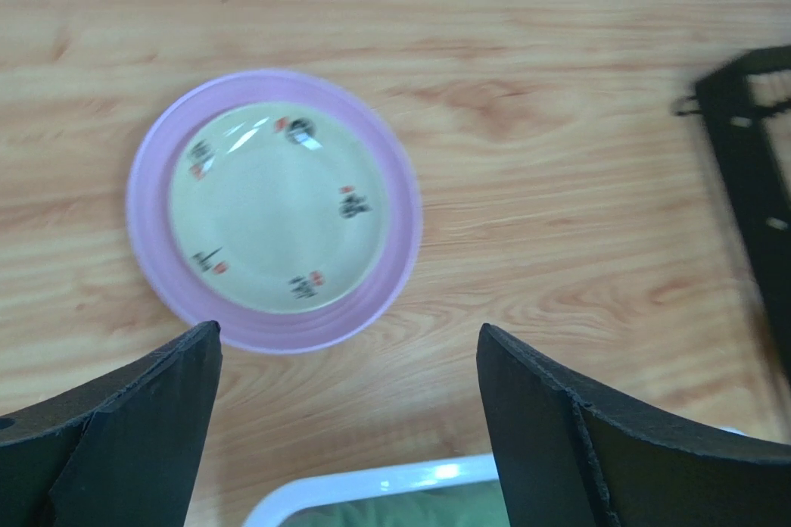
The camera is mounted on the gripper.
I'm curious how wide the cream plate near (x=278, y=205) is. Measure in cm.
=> 15.3
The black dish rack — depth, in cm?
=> 41.9
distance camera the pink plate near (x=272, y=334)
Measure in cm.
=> 32.7
